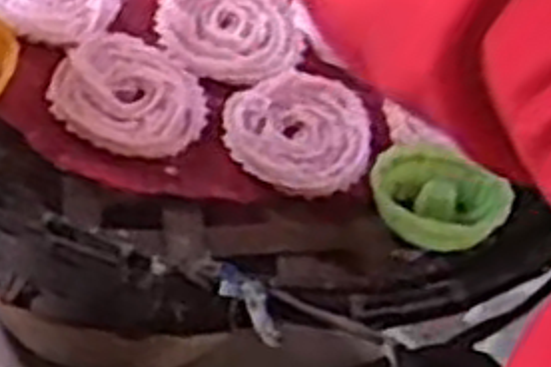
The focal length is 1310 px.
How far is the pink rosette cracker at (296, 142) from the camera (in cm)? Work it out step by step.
Edge pixels: (222, 134), (372, 133)
True span: about 7.1 cm
Apparent span = sqrt((372 - 222)^2 + (134 - 133)^2) = 150 px
Depth = focal length * true span / apparent span = 1310 * 7.1 / 150 = 62.0 cm
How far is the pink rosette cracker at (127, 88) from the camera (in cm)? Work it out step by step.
Edge pixels: (58, 63), (199, 138)
True span: about 7.7 cm
Apparent span = sqrt((199 - 58)^2 + (138 - 63)^2) = 160 px
Depth = focal length * true span / apparent span = 1310 * 7.7 / 160 = 63.0 cm
